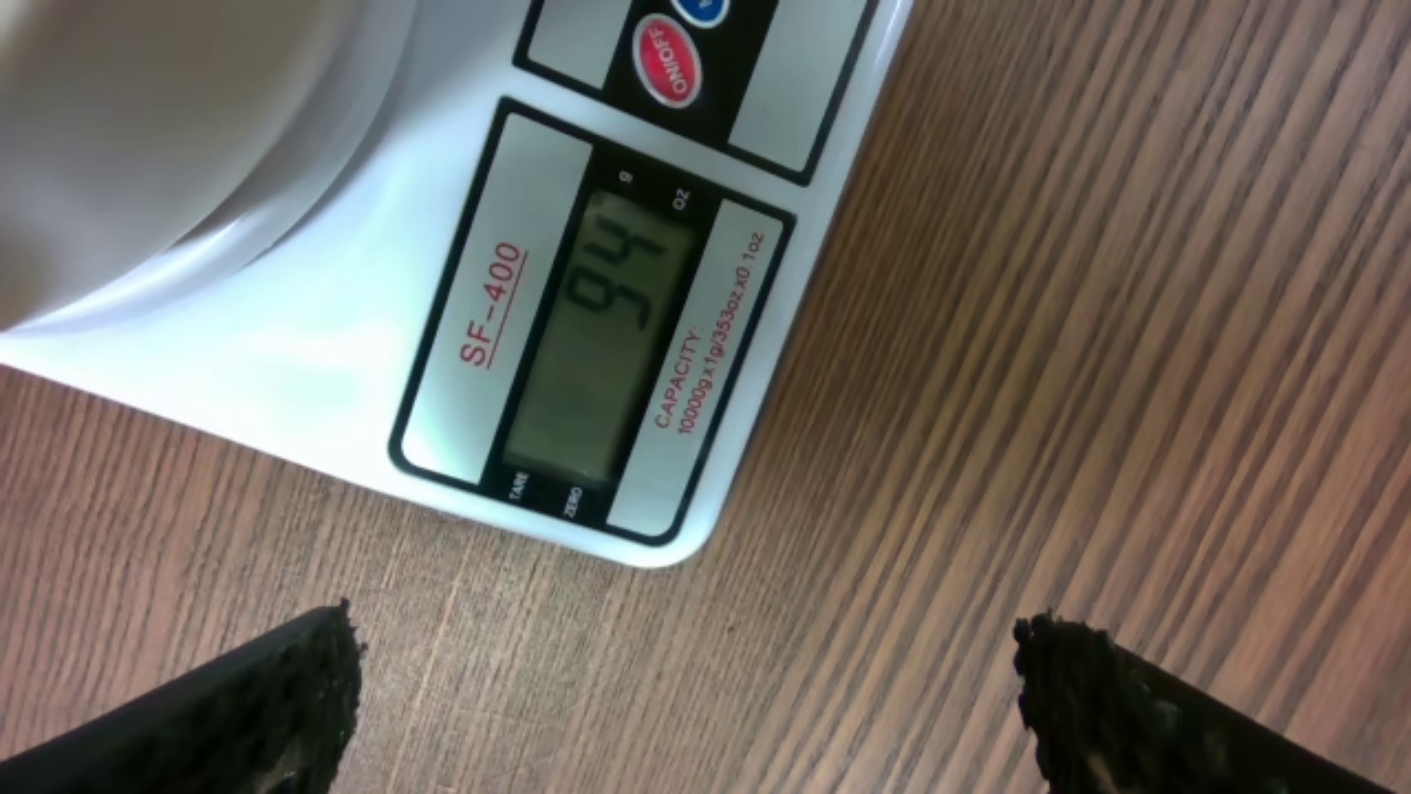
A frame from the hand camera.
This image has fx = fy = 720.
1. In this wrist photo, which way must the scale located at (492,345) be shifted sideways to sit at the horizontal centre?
right
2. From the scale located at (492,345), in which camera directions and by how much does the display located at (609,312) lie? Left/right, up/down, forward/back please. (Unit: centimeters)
2.1 to the right, 0.6 up and 0.2 forward
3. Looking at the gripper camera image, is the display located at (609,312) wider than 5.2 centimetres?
no
